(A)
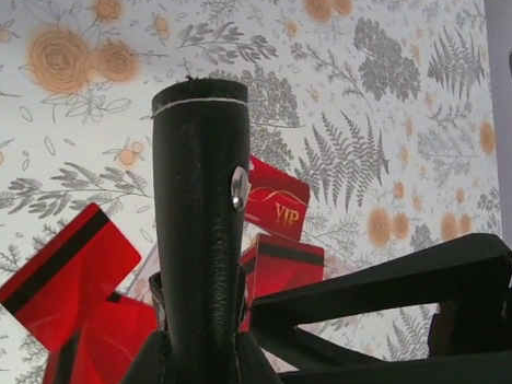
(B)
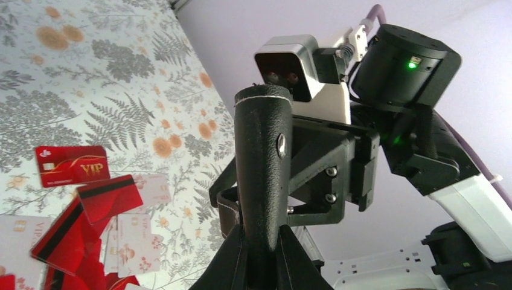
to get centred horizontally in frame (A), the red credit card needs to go right.
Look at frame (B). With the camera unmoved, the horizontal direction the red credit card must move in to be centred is right.
